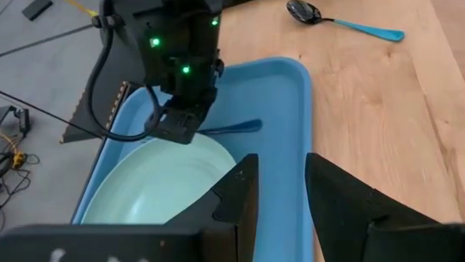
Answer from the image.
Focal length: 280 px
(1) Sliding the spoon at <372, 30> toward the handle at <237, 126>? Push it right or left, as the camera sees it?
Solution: left
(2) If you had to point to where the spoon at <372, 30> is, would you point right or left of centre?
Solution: right
